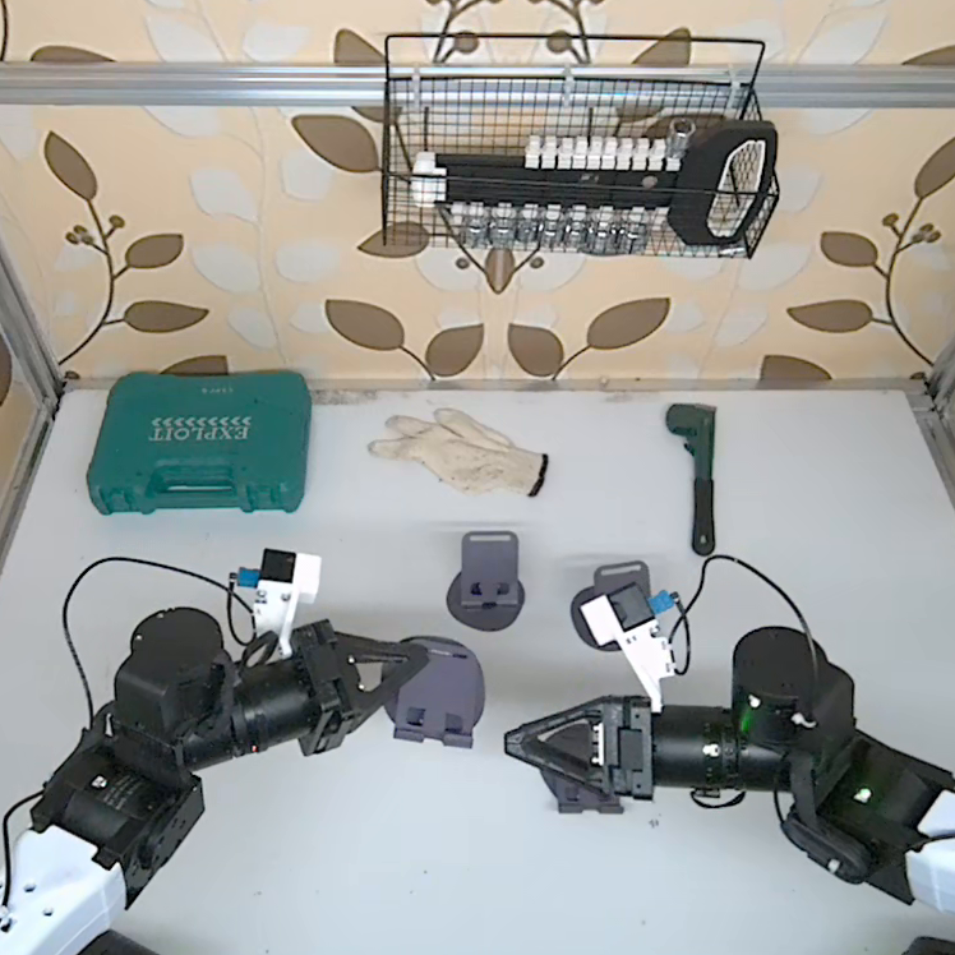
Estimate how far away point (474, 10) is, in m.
0.893
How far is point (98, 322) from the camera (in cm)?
119.1
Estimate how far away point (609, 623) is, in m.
0.676
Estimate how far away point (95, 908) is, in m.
0.531
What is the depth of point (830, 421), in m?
1.196
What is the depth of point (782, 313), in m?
1.172
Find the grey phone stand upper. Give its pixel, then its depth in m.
(630, 579), 0.957 m
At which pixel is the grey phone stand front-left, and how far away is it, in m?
(444, 700), 0.701 m
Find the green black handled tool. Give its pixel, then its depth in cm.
(699, 423), 116.7 cm
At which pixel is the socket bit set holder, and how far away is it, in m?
(705, 183), 0.838 m
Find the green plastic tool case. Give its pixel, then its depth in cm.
(206, 441), 110.3 cm
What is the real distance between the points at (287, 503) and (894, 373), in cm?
81.8
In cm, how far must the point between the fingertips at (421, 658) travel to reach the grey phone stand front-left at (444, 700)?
3.8
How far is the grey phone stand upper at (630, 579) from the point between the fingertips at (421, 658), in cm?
31.8
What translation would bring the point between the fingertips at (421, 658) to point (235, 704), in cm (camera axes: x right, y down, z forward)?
-12.4, 1.5, -8.4
